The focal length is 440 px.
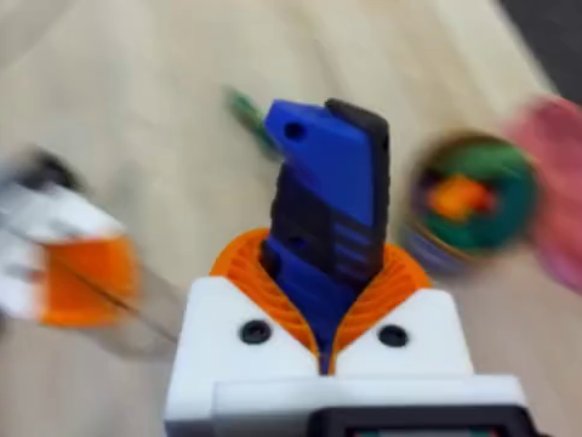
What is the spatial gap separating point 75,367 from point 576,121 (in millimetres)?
574

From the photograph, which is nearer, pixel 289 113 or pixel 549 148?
pixel 289 113

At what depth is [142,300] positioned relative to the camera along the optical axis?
47.2 cm

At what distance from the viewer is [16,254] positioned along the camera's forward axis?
0.985 feet

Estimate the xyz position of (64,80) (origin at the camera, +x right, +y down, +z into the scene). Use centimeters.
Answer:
(-28.7, -17.6, 57.8)

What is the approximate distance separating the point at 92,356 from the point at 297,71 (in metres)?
0.419

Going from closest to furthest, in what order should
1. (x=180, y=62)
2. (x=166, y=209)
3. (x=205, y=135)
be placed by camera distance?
(x=166, y=209), (x=205, y=135), (x=180, y=62)

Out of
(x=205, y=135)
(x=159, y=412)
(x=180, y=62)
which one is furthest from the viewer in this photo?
(x=180, y=62)

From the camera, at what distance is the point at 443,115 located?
57.3 cm

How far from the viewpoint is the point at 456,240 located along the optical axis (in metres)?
0.432

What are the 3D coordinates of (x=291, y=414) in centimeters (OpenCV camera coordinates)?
(0.0, 4.3, 9.9)

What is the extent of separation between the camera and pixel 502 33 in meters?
0.632

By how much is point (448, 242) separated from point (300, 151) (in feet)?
1.044

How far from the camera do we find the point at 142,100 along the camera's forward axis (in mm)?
570

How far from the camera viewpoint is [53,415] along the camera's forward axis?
0.429 meters

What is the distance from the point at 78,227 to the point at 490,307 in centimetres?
41.2

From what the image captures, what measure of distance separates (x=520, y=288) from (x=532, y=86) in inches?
11.46

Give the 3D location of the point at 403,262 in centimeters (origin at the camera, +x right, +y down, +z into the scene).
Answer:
(4.1, 1.6, 15.9)

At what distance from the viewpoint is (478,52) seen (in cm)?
61.7

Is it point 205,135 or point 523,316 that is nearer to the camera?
point 523,316

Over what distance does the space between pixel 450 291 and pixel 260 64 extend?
380 millimetres

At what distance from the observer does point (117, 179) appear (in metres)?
0.526

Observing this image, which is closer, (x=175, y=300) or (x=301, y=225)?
(x=301, y=225)
